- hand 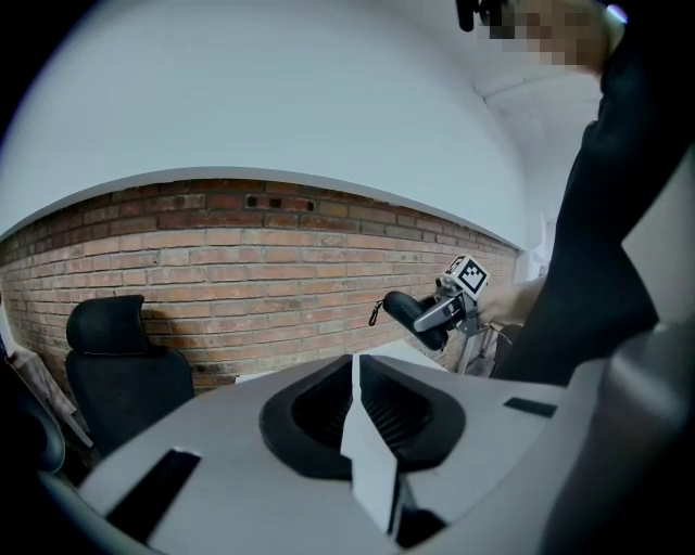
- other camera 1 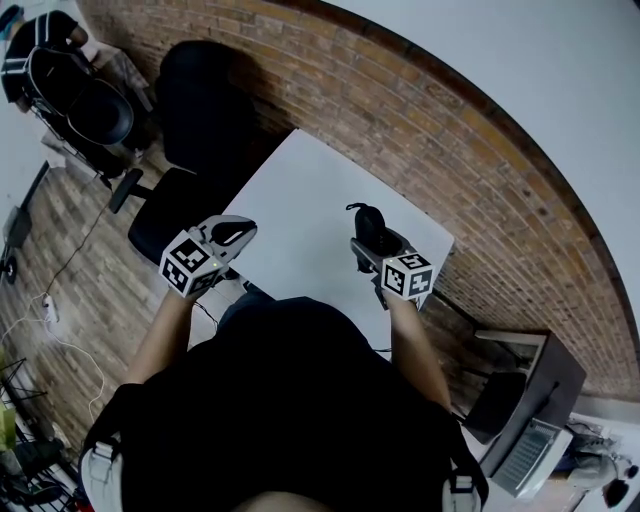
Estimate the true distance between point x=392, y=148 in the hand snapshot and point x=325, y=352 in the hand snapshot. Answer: ~84.4 centimetres
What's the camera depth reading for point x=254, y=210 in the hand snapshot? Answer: ~46.8 centimetres
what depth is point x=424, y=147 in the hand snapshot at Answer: ~54.6 centimetres
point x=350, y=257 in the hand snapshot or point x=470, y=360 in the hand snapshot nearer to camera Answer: Point x=350, y=257 in the hand snapshot
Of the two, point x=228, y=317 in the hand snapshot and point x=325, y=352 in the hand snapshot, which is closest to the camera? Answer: Point x=228, y=317 in the hand snapshot
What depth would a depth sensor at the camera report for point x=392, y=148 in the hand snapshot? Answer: ~48.4 centimetres
